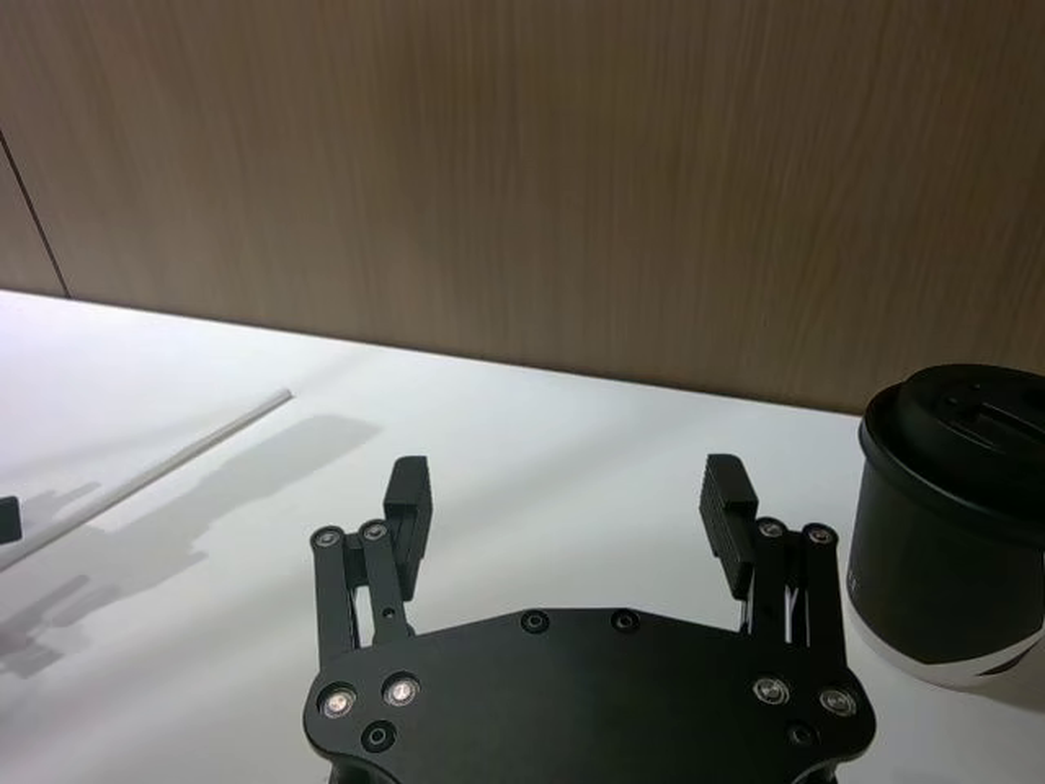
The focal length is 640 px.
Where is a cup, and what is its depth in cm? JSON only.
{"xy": [956, 508], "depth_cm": 19.9}
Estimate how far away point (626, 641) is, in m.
0.118
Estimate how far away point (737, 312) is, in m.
0.389
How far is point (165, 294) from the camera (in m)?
0.547
